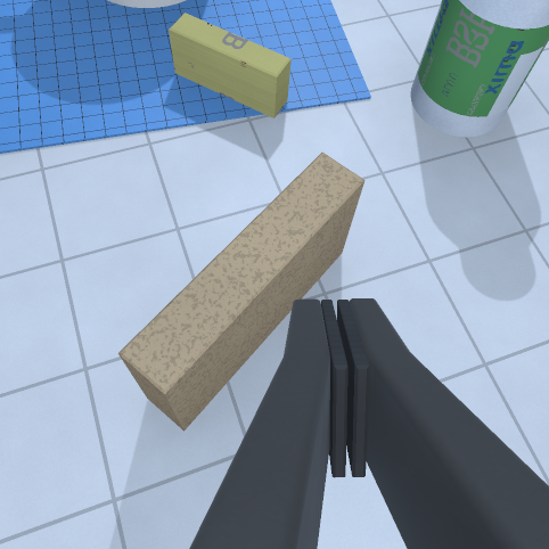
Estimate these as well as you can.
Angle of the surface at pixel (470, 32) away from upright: 0 deg
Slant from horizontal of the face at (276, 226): 0 deg
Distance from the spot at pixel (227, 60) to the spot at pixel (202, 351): 16.0 centimeters
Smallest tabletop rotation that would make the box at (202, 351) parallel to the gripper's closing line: 50 deg
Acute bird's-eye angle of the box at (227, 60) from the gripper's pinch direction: 29 deg
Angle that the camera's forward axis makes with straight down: 27 deg
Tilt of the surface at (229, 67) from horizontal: 90 deg
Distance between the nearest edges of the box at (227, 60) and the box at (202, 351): 6.7 centimeters
